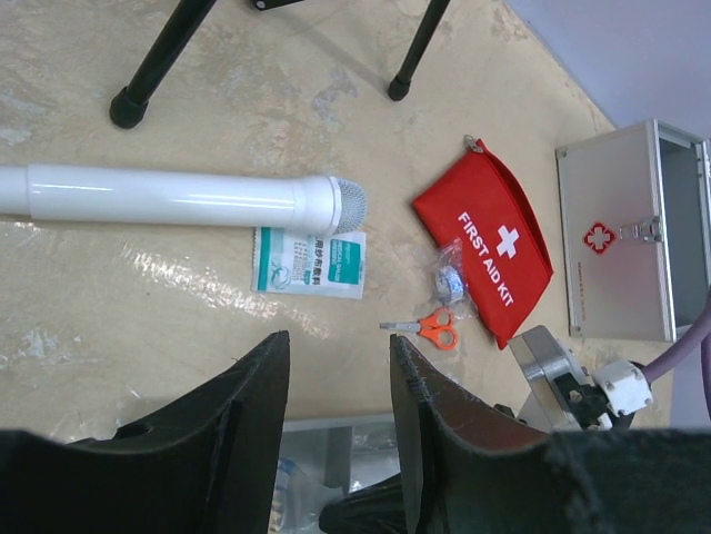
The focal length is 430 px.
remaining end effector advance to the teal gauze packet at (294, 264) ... 14.9 cm.
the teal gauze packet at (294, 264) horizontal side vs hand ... Left.
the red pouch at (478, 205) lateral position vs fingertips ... Right: 12.6 cm.
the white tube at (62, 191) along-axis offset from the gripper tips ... 10.9 cm.
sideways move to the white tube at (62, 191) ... Left: 15.5 cm.
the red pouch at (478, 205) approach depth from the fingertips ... 25.6 cm.
